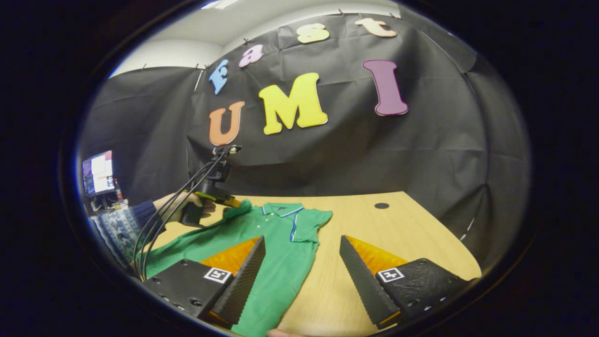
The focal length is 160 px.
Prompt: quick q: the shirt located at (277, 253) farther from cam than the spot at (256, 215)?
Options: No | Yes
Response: No

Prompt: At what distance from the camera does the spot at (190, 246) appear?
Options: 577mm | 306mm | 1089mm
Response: 306mm

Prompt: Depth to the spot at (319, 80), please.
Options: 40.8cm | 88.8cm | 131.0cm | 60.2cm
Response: 60.2cm

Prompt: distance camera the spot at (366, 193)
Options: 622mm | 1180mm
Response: 622mm

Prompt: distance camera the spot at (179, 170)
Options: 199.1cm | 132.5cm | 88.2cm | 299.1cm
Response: 88.2cm

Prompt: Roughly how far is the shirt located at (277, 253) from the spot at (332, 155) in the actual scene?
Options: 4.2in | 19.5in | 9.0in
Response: 19.5in

